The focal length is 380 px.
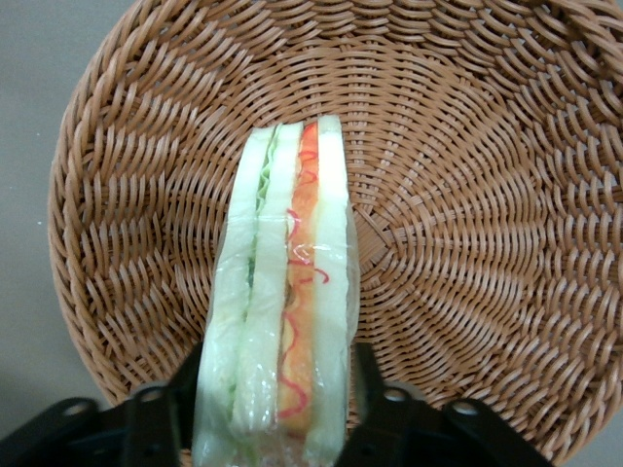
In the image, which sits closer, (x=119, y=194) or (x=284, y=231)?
(x=284, y=231)

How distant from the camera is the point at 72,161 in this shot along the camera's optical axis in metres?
0.169

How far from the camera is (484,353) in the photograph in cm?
22.3

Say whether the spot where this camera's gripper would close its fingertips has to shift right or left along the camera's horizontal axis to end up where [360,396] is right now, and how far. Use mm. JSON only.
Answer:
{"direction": "right", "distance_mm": 28}

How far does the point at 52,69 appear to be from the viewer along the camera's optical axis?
21.5 cm

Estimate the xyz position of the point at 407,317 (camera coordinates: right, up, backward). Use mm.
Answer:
(55, -47, -223)

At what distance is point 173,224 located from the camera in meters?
0.217

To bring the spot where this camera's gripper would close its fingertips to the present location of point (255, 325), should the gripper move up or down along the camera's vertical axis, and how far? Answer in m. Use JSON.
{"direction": "up", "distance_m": 0.024}

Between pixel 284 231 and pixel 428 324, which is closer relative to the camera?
pixel 284 231

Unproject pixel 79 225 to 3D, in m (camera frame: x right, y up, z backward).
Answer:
(-0.112, 0.006, -0.179)

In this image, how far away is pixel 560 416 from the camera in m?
0.189

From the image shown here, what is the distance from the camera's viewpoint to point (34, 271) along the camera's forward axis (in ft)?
0.775

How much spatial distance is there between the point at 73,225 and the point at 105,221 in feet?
0.051

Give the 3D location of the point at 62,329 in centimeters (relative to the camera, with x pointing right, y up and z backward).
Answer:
(-16.3, -5.9, -24.3)

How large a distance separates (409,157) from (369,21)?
71mm

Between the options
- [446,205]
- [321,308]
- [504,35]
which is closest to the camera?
[321,308]

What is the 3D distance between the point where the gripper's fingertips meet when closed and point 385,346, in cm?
8.4

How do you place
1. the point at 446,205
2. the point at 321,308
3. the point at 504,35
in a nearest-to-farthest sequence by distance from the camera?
the point at 321,308
the point at 504,35
the point at 446,205

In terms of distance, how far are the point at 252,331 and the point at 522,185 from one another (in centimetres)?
16.7

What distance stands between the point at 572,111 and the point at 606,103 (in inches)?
0.55

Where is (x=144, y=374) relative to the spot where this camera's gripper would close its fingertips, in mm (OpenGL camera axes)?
(-78, -20, -36)

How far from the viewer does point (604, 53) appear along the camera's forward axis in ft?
0.507

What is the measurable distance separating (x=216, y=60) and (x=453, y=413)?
184mm

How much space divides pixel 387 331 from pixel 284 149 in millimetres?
123

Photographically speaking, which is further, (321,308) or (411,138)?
(411,138)

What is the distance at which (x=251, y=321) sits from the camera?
0.124 m

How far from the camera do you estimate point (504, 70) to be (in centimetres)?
18.7
